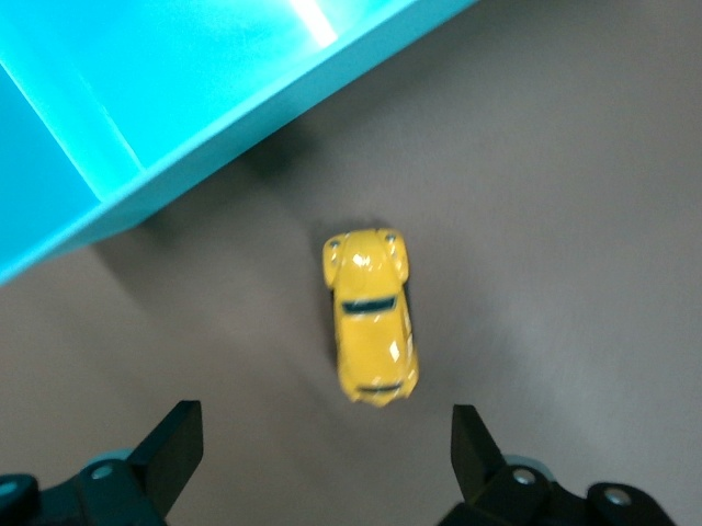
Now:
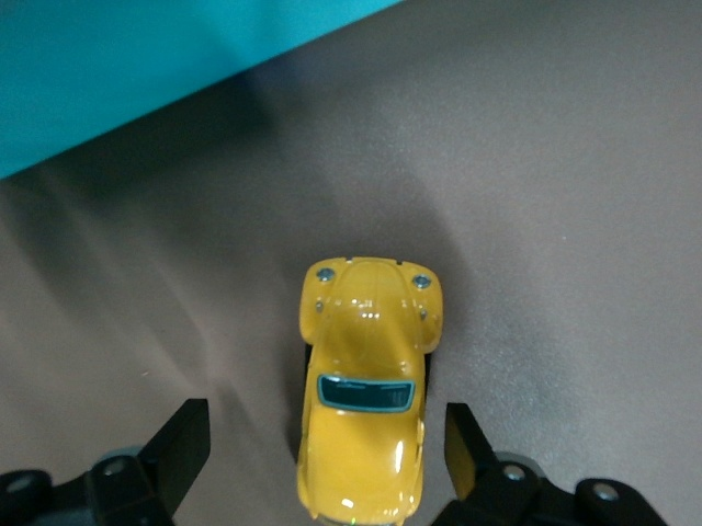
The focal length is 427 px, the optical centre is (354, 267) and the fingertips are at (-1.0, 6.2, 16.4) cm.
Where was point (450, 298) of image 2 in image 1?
[411, 249]
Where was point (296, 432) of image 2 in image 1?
[333, 346]
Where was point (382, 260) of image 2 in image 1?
[366, 230]
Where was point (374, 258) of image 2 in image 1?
[362, 230]
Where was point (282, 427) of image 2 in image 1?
[323, 349]
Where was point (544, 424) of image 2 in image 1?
[487, 318]
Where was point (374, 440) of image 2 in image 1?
[380, 333]
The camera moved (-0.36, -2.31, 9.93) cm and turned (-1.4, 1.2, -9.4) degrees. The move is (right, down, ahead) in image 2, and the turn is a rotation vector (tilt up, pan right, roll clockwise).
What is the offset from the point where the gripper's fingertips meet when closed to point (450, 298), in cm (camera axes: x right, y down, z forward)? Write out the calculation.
In image 1: (411, 249)
Lens distortion: small
Corrected for the turn = (411, 249) rotated by (1.4, -1.2, 9.4) degrees = (405, 247)
Disparity in y = 247 - 298 = -51 px
Pixels from centre = 247 - 267 = -20 px
Depth = (focal length · move down - pixels from centre · move ahead) / disparity = (427 · (-2.31) - (-20) · 9.93) / (-51) = (-986.37 - (-198.6)) / (-51) = -787.77 / (-51) = 15.4 cm
Right of the camera = (x - centre x) · depth / focal length = (450 - 354) · 15.4 / 427 = 3.5 cm
Down from the camera = (y - centre y) · depth / focal length = (298 - 267) · 15.4 / 427 = 1.1 cm
Offset = (right, down, depth) - fingertips = (3.5, 1.1, 15.4) - (-1.0, 6.2, 16.4) = (4.5, -5.1, -1.0) cm
Would closing now pinch that exact spot? no
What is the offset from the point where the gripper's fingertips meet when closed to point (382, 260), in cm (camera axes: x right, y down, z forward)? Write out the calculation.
In image 1: (366, 230)
Lens distortion: small
Corrected for the turn = (366, 230) rotated by (1.4, -1.2, 9.4) degrees = (364, 221)
Disparity in y = 221 - 260 = -39 px
Pixels from centre = 221 - 267 = -46 px
Depth = (focal length · move down - pixels from centre · move ahead) / disparity = (427 · (-2.31) - (-46) · 9.93) / (-39) = (-986.37 - (-456.78)) / (-39) = -529.59 / (-39) = 13.6 cm
Right of the camera = (x - centre x) · depth / focal length = (382 - 354) · 13.6 / 427 = 0.9 cm
Down from the camera = (y - centre y) · depth / focal length = (260 - 267) · 13.6 / 427 = -0.2 cm
Offset = (right, down, depth) - fingertips = (0.9, -0.2, 13.6) - (-1.0, 6.2, 16.4) = (1.9, -6.4, -2.8) cm
Would closing now pinch that exact spot? no
